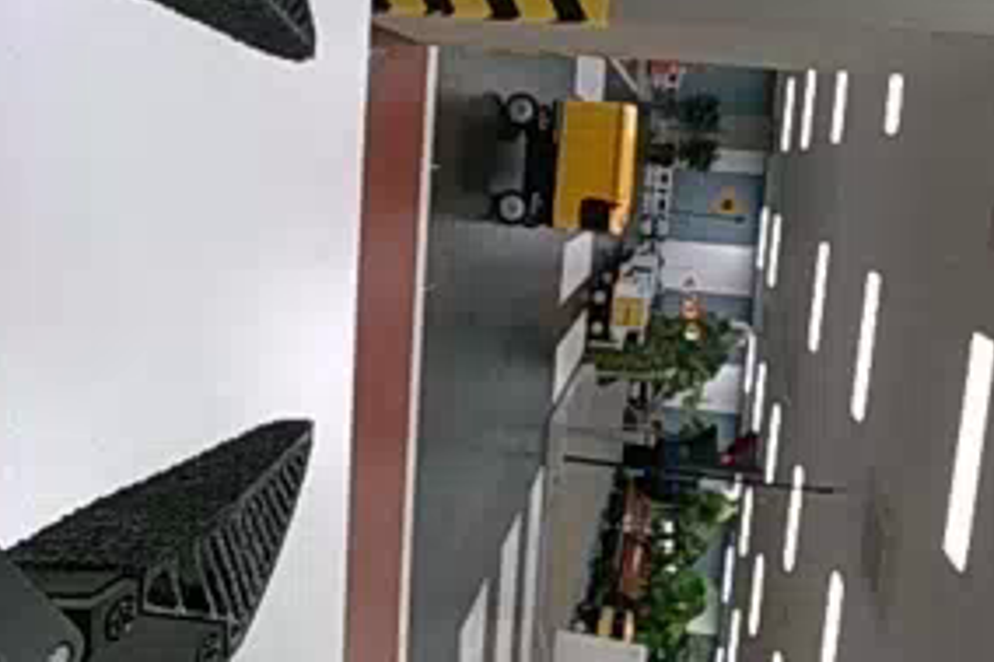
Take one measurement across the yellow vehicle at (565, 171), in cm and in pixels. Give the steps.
Physical size ≈ 69.1 cm
Edge pixels: (562, 225), (571, 99)
Size in the image = sqrt((571 - 562)^2 + (225 - 99)^2) = 126 px
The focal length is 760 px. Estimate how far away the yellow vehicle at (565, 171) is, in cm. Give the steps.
Distance = focal length * physical size / size in the image = 760 * 69.1 / 126 = 416.8 cm
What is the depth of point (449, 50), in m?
3.322
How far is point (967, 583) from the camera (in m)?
3.973
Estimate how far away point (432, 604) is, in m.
3.753
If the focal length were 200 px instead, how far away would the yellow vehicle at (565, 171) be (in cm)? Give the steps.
Distance = focal length * physical size / size in the image = 200 * 69.1 / 126 = 109.7 cm
